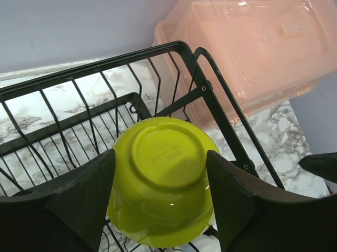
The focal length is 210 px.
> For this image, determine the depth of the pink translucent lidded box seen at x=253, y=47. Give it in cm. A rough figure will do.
31
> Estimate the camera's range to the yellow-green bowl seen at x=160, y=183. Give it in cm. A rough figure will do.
14
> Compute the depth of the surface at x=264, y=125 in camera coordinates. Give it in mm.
587
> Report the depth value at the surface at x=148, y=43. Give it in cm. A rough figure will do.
47
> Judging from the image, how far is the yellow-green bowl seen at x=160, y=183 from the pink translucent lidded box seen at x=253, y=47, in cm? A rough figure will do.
27
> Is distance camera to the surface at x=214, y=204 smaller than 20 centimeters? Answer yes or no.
Yes.
